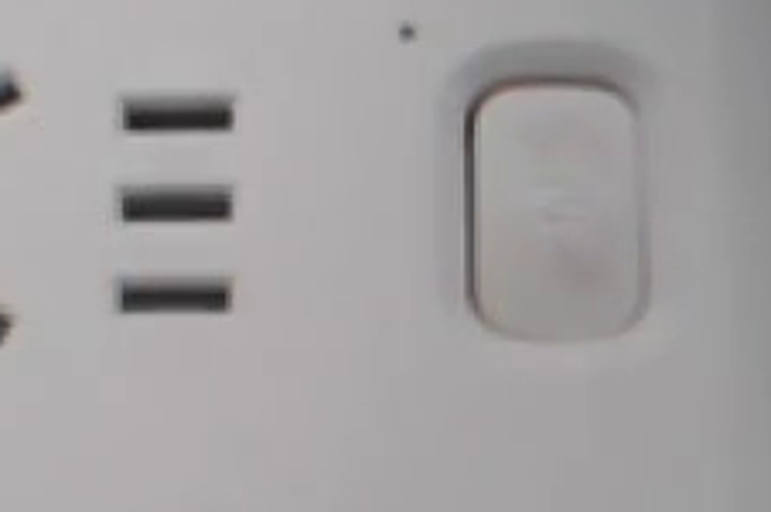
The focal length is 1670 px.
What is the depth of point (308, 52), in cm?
11.3
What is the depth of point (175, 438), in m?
0.108
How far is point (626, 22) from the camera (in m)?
0.113
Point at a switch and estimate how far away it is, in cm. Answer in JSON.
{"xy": [554, 148], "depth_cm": 11.1}
